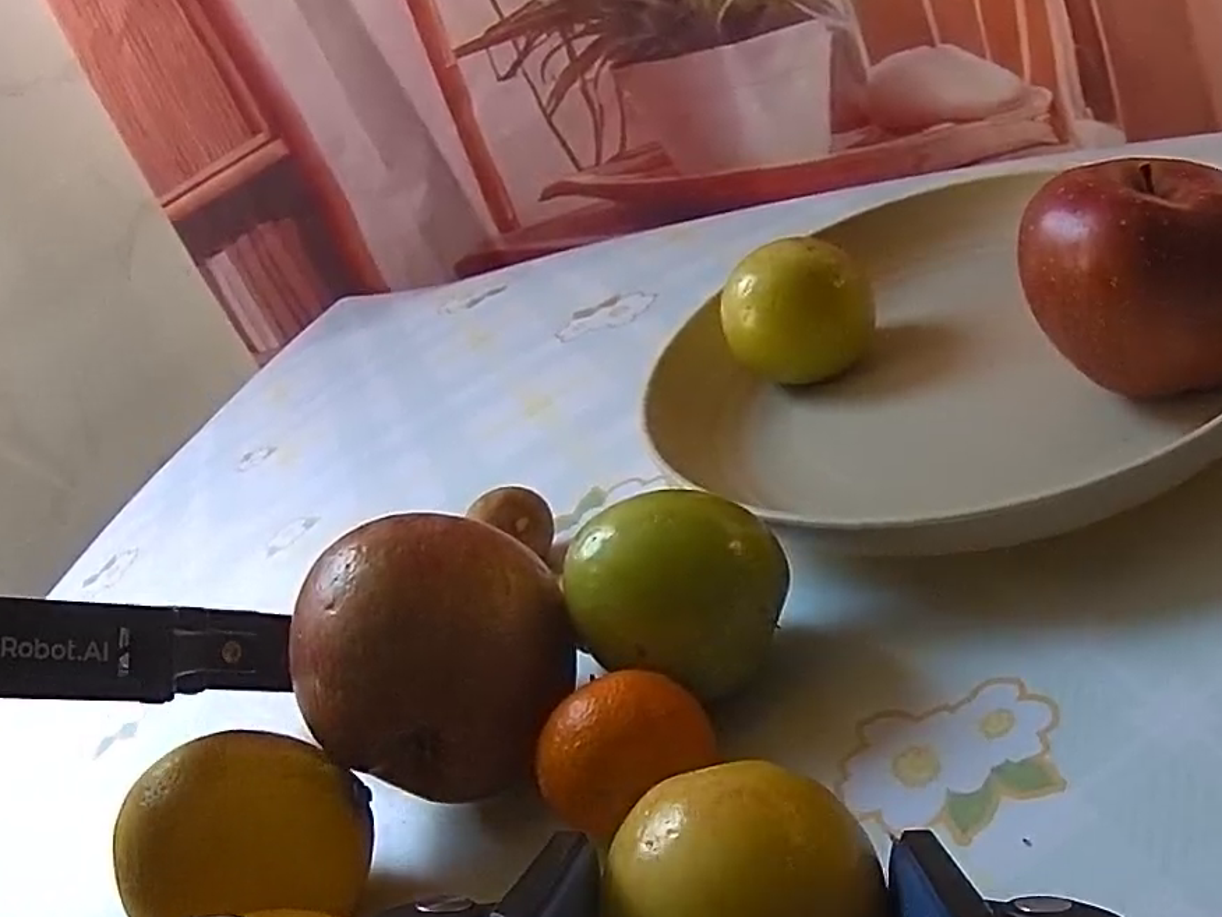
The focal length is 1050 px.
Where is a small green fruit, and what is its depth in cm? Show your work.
Pixel: (797, 311)
Edge pixels: (719, 331), (872, 293)
Size in the image = √((872 − 719)² + (331 − 293)²) = 158 px
Actual size ≈ 4.8 cm
Depth = focal length × actual size / size in the image = 1050 × 4.8 / 158 = 31.9 cm
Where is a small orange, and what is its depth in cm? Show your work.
Pixel: (622, 751)
Edge pixels: (542, 800), (691, 694)
Size in the image = √((691 − 542)² + (800 − 694)²) = 183 px
Actual size ≈ 3.6 cm
Depth = focal length × actual size / size in the image = 1050 × 3.6 / 183 = 20.7 cm
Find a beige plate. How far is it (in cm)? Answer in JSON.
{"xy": [933, 465], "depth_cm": 26.7}
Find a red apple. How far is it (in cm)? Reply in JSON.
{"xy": [1157, 277], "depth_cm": 21.4}
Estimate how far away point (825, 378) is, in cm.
31.4
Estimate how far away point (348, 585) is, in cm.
20.9
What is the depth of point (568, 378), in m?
0.400
